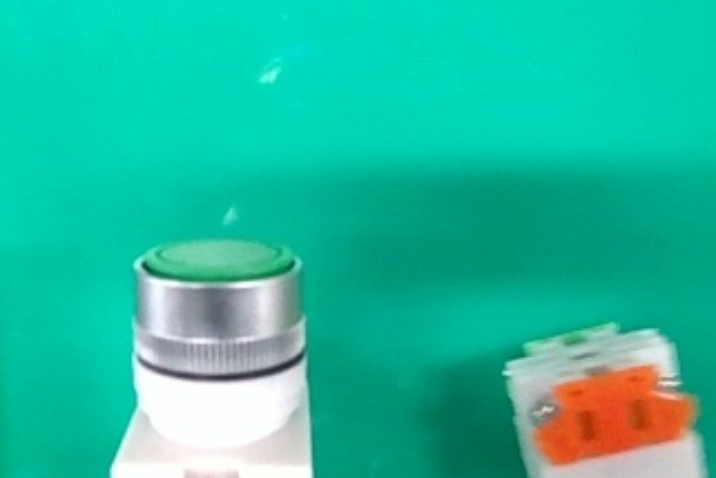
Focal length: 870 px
Prompt: How long is the orange marking seen at (614, 412), as best you can tell, in centimeters? No need to be exact. Just the number.
Response: 3

Prompt: How far would I have to move to get from the orange marking seen at (614, 412) to the green tray seen at (558, 25) in a straight line, in centimeters? No need to be exact. Just the number.
Response: 9

Prompt: What's the depth of the green tray in this frame, in centimeters? No need to be exact. Just the number.
Response: 20

Prompt: How much jaw opening does the orange marking seen at (614, 412) require, in centimeters? No need to be exact. Just the number.
Response: 2

